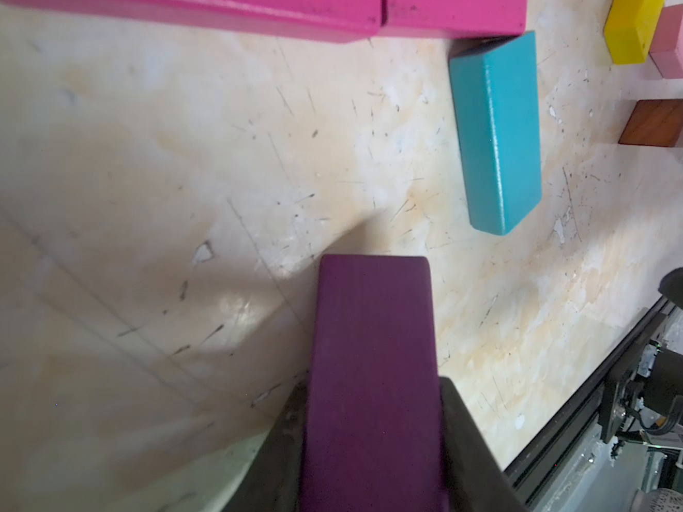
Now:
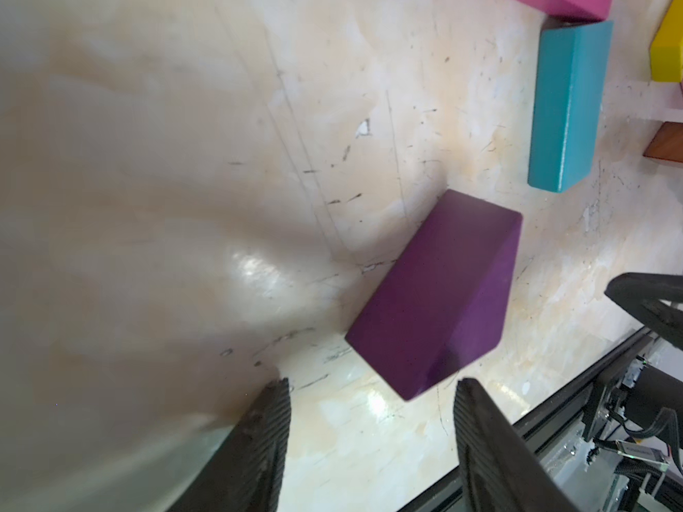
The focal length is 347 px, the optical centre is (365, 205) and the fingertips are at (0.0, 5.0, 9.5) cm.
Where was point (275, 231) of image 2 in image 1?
[95, 416]
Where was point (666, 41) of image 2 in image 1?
[619, 23]
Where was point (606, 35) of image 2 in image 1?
[529, 48]
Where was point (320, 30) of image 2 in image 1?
[91, 165]
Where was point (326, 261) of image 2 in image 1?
[189, 418]
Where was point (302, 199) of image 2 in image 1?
[127, 365]
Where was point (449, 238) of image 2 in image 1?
[342, 332]
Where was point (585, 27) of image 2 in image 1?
[495, 50]
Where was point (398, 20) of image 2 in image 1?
[222, 114]
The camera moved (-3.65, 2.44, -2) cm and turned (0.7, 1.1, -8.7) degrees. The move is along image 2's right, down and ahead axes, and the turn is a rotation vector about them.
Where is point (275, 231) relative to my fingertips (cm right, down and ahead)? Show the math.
In image 1: (95, 416)
Lens distortion: small
With the camera's turn undone = (95, 416) rotated by (-0.7, -1.1, 8.7) degrees = (52, 380)
Parallax in x = 52 - 275 = -223 px
Pixels from centre = 52 - 365 = -313 px
Depth = (focal length * move right - pixels from centre * move ahead) / parallax = (347 * (-3.65) - (-313) * (-2)) / (-223) = (-1266.55 - 626) / (-223) = -1892.55 / (-223) = 8.5 cm
Right of the camera = (x - centre x) * depth / focal length = (275 - 365) * 8.5 / 347 = -2.2 cm
Down from the camera = (y - centre y) * depth / focal length = (231 - 205) * 8.5 / 347 = 0.6 cm
From the fingertips = (right, down, depth) - fingertips = (-2.2, 0.6, 8.5) - (0.0, 5.0, 9.5) = (-2.2, -4.4, -1.0) cm
Would the fingertips close on that exact spot? no
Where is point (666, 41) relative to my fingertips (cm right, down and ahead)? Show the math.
In image 1: (619, 23)
Lens distortion: small
With the camera's turn undone = (619, 23) rotated by (-0.7, -1.1, 8.7) degrees = (631, 70)
Parallax in x = 631 - 666 = -35 px
Pixels from centre = 631 - 365 = 266 px
Depth = (focal length * move right - pixels from centre * move ahead) / parallax = (347 * (-3.65) - 266 * (-2)) / (-35) = (-1266.55 - (-532)) / (-35) = -734.55 / (-35) = 21.0 cm
Right of the camera ~ 18.3 cm
Down from the camera ~ -9.4 cm
From the fingertips = (right, down, depth) - fingertips = (18.3, -9.4, 21.0) - (0.0, 5.0, 9.5) = (18.3, -14.4, 11.5) cm
Would the fingertips close on that exact spot? no
